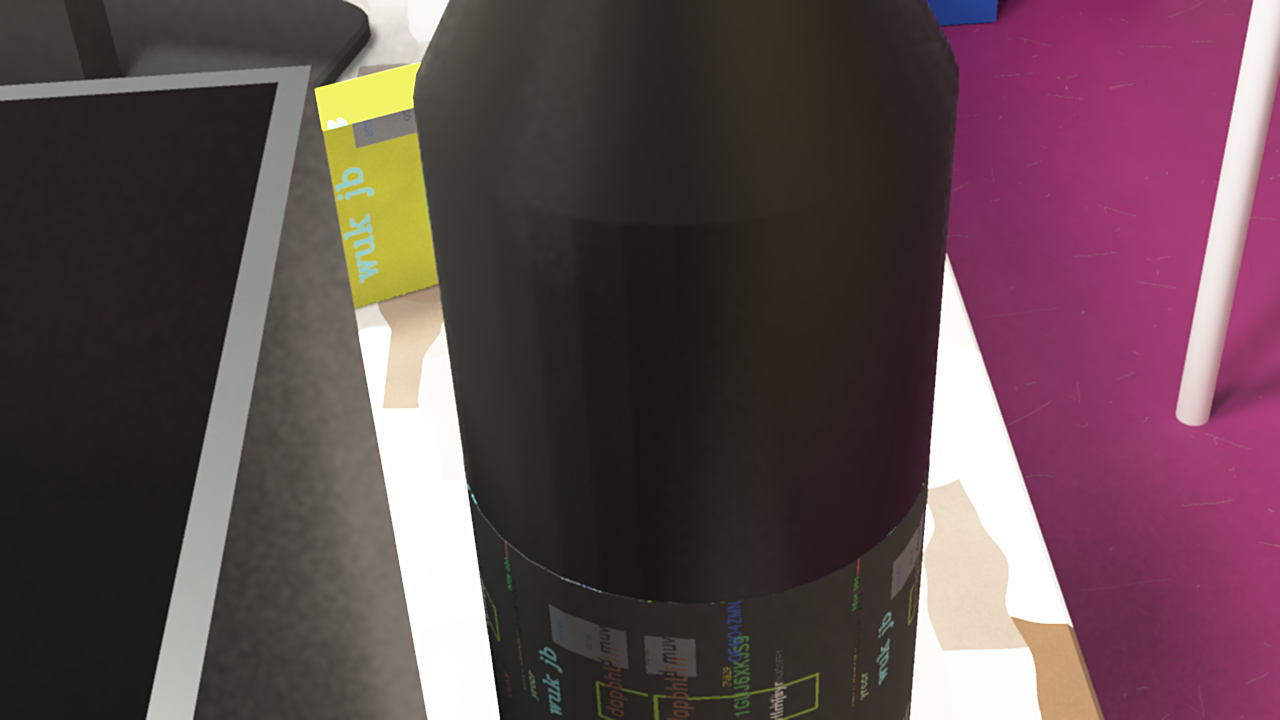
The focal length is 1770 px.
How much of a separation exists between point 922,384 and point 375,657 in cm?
12.2

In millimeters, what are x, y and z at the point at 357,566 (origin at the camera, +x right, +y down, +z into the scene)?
(-53, 39, 331)

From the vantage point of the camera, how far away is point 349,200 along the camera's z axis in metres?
0.606

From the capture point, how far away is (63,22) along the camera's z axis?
0.708m

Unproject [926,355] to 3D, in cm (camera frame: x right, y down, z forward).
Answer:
(4.8, -0.1, 29.8)

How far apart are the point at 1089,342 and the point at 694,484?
141.8cm

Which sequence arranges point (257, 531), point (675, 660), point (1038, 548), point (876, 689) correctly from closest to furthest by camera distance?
point (257, 531)
point (675, 660)
point (876, 689)
point (1038, 548)

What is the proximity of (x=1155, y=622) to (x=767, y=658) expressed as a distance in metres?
1.131

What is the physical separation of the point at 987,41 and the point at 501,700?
1846 millimetres

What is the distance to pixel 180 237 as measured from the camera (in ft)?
1.090

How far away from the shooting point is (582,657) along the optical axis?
1.042 ft

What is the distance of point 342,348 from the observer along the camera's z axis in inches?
13.05

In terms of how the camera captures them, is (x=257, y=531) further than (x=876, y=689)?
No

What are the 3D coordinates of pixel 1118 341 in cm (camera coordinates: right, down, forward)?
(44.3, -1.7, 164.1)

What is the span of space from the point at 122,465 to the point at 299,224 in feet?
0.324

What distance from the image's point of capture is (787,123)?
9.93 inches

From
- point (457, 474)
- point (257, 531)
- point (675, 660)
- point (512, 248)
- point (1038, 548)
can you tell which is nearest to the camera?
point (257, 531)

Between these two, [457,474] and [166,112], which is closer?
[166,112]

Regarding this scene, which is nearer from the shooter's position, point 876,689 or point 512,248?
point 512,248

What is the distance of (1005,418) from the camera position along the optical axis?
61.55 inches

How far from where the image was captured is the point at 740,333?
0.266 m

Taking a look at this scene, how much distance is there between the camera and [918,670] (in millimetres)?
490

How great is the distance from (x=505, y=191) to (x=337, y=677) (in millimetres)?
93
